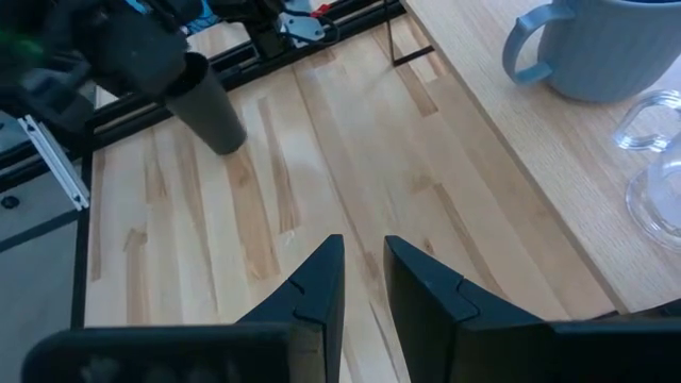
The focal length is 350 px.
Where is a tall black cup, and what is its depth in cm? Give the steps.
Position in the image: (195, 96)
Edge pixels: (180, 118), (224, 93)
Apparent size = √((224 − 180)² + (118 − 93)²) = 51 px
Real size ≈ 6.4 cm
Depth = focal length × real size ÷ apparent size = 350 × 6.4 ÷ 51 = 43.9 cm
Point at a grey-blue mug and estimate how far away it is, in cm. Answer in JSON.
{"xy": [611, 38], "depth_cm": 20.5}
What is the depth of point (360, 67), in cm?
53.2
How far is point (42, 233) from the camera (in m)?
1.67
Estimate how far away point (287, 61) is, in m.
0.56
